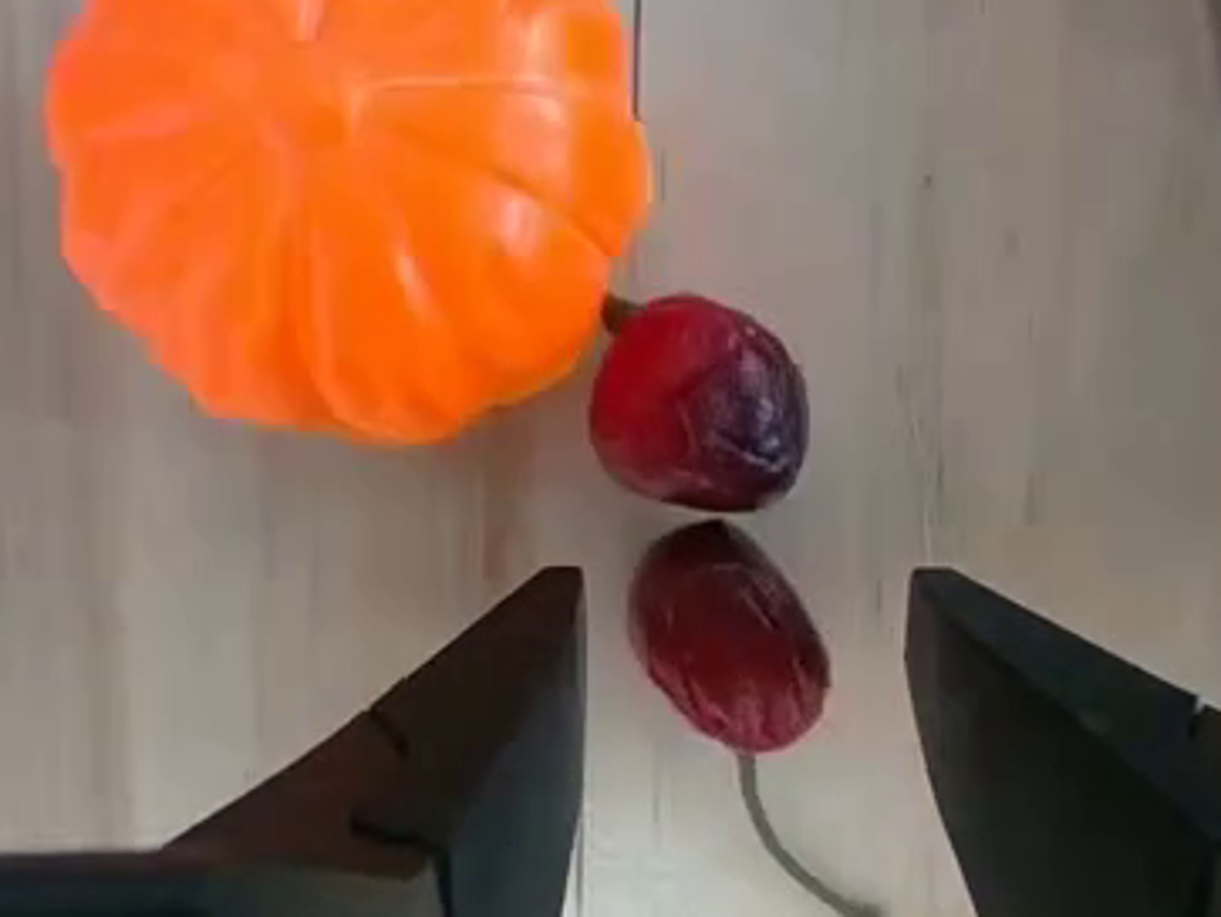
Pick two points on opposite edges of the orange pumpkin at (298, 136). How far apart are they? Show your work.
Actual span ≈ 5.0 cm
Endpoints: (44, 96), (647, 192)
Span in the image = √((647 − 44)² + (192 − 96)²) = 611 px
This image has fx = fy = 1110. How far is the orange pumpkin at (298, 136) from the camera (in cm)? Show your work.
Depth = focal length × actual span / span in the image = 1110 × 5.0 / 611 = 9.1 cm
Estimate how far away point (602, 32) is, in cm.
9.5
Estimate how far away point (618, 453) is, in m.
0.108
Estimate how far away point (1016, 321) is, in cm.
12.6
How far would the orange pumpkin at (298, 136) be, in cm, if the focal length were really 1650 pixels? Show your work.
Depth = focal length × actual span / span in the image = 1650 × 5.0 / 611 = 13.5 cm
